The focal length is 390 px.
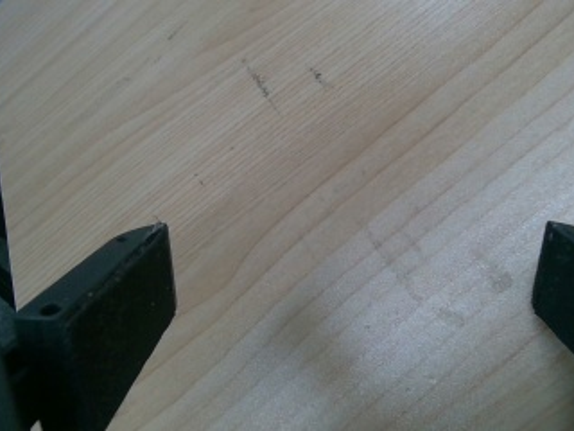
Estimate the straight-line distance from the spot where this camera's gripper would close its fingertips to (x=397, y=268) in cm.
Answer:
2.1

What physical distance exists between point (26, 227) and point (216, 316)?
13.2 centimetres

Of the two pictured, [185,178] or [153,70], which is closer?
[185,178]

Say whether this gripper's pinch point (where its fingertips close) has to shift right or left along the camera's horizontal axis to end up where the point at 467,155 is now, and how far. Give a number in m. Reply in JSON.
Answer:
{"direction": "right", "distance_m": 0.041}

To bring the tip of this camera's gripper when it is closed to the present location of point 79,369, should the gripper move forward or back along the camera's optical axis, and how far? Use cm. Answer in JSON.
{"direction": "back", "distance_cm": 4.8}

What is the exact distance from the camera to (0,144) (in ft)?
0.818

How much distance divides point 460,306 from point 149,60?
0.642 feet

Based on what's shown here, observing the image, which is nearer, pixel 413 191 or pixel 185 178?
pixel 413 191

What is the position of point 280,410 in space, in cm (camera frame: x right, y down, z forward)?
(-0.2, 6.0, 12.0)

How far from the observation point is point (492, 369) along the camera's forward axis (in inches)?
3.88

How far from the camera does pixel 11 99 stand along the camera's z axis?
0.265 meters

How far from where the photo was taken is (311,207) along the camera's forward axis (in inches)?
5.49

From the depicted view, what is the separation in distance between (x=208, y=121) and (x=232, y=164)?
0.094 feet

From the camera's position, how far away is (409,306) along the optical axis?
11.3cm

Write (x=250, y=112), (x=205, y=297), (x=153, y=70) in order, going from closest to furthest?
(x=205, y=297) → (x=250, y=112) → (x=153, y=70)

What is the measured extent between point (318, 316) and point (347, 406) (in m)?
0.027

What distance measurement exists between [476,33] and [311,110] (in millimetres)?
66

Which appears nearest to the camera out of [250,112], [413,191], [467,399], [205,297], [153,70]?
[467,399]

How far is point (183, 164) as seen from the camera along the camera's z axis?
6.87 inches

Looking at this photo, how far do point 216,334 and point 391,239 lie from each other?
0.228ft

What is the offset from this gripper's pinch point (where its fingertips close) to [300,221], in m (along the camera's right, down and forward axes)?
(-0.012, -0.005, 0.027)

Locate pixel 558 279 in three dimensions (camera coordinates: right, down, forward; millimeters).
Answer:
(54, 13, 73)

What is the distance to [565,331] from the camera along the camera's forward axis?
0.074 m

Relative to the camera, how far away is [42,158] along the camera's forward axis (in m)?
0.225

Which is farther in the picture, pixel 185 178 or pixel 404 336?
pixel 185 178

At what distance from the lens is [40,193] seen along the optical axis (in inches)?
8.39

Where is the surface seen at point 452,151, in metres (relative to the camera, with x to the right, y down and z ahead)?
(0.054, -0.021, 0.124)
